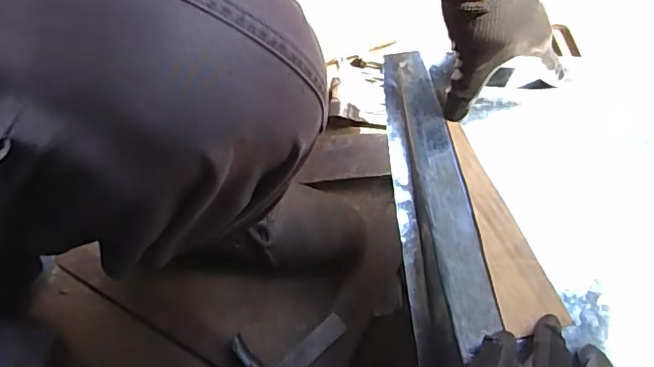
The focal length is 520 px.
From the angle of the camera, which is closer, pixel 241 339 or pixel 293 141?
pixel 293 141

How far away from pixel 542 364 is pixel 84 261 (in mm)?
591

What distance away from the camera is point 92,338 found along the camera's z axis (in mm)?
684

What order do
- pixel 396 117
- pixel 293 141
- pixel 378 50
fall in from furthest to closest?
1. pixel 378 50
2. pixel 396 117
3. pixel 293 141

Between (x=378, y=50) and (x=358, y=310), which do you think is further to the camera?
(x=378, y=50)

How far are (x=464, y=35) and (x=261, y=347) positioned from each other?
463 mm

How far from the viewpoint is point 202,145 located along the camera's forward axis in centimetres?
21.9

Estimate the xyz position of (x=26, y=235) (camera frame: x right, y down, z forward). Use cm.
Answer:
(-17.1, 2.9, 29.9)

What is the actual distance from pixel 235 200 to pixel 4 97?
0.11m

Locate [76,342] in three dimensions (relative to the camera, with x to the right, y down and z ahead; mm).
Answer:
(-326, 208, 685)

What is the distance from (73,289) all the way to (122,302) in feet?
0.26

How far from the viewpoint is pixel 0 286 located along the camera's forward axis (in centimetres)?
38.1

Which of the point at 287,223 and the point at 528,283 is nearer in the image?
the point at 528,283

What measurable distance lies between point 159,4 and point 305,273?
498 mm

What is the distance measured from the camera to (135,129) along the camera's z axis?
0.21 m

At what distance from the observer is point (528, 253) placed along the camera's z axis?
0.43 meters

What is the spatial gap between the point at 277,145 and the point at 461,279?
0.809 ft

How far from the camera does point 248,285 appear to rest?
0.69 meters

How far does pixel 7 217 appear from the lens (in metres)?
0.28

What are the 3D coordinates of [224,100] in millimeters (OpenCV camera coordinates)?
(-42, -34, 216)

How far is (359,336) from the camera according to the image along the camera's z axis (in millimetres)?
656

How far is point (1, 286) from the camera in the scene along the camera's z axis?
0.38 meters

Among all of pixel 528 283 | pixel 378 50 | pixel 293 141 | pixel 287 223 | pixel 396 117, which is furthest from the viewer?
pixel 378 50
